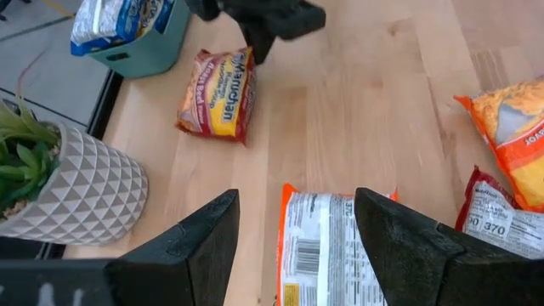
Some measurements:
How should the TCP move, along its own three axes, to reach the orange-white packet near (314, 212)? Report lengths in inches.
It's 1 in right, 3 in down and 5 in forward in the gripper's frame.
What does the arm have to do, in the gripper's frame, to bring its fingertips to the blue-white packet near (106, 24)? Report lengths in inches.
Measured from the fingertips in the tool frame, the blue-white packet near (106, 24) lies 10 in left, 4 in up and 13 in forward.
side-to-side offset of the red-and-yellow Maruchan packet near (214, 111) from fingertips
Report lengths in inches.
3 in left, roughly.
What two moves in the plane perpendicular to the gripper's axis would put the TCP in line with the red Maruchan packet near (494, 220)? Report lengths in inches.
Shift 6 in right and 2 in down.
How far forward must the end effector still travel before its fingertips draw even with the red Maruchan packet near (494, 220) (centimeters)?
About 8 cm.
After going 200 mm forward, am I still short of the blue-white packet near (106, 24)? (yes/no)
yes
